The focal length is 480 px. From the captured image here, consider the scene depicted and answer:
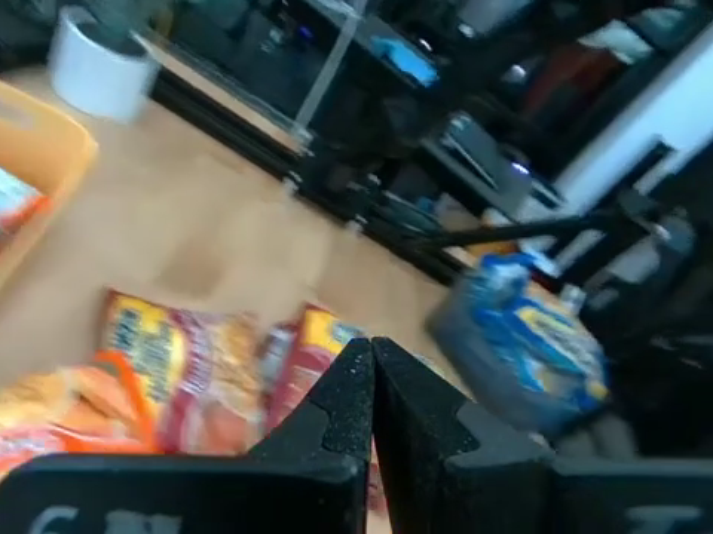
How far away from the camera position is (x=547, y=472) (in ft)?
0.121

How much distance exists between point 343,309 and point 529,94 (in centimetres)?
337.1

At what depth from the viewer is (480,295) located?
0.569 metres

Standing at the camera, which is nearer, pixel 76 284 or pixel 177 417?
pixel 177 417

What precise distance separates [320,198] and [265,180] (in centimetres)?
7.9

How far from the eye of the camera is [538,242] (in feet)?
2.257

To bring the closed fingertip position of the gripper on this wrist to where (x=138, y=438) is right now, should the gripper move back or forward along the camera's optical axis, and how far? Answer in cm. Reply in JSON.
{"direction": "forward", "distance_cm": 14.1}

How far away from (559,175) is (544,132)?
322 mm

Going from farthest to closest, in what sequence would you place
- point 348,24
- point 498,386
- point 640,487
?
point 348,24 > point 498,386 > point 640,487

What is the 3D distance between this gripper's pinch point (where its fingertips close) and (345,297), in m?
0.442

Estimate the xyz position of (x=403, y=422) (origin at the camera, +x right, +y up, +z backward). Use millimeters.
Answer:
(7, -24, -76)

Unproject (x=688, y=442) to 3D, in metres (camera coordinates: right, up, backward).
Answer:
(1.586, -0.845, -2.394)

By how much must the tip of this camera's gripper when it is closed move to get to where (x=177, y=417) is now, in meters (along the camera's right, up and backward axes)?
(-0.110, -0.071, -0.172)

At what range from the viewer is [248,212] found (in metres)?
0.557

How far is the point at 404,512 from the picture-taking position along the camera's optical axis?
0.077 metres

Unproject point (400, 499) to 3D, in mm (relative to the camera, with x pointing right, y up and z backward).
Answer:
(7, -38, -79)

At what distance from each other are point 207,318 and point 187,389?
69 mm

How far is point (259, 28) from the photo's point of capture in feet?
10.621

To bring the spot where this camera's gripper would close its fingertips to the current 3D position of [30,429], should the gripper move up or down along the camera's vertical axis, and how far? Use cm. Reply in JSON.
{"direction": "down", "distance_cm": 5.5}

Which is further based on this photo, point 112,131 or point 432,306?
point 432,306

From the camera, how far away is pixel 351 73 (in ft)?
3.584

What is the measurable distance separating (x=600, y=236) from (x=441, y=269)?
219 millimetres

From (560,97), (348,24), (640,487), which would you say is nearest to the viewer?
(640,487)

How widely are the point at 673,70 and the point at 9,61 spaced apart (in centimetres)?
357.2

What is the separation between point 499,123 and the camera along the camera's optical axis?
135.65 inches

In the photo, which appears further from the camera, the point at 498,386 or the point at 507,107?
the point at 507,107

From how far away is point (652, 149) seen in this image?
2.767 metres
